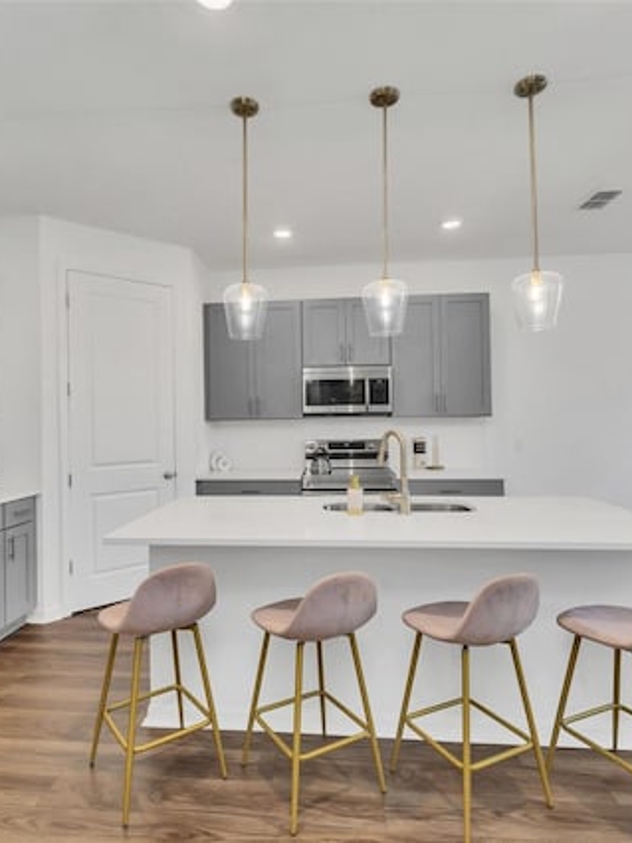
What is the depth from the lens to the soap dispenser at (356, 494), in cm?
265.2
